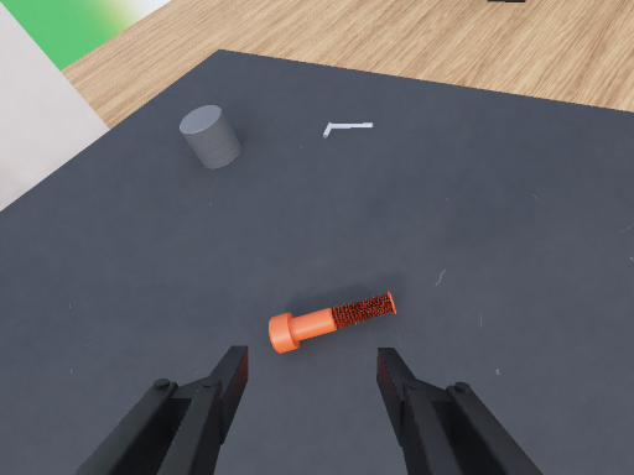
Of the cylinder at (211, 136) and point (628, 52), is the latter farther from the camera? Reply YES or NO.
YES
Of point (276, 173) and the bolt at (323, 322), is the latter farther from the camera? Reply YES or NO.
NO
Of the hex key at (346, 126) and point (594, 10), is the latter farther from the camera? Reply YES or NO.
YES
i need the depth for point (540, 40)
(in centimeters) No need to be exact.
Around 178 cm.
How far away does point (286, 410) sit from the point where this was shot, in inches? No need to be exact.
The depth is 9 in.
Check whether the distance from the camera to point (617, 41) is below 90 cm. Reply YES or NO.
NO
